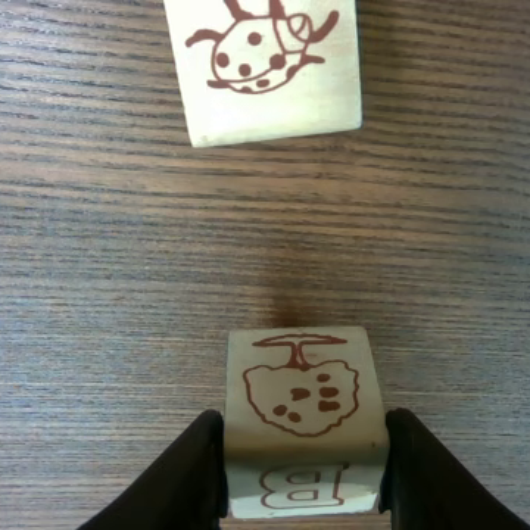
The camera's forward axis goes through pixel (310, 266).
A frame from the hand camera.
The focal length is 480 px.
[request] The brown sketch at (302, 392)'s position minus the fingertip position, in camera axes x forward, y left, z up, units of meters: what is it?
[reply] (-0.001, 0.000, 0.009)
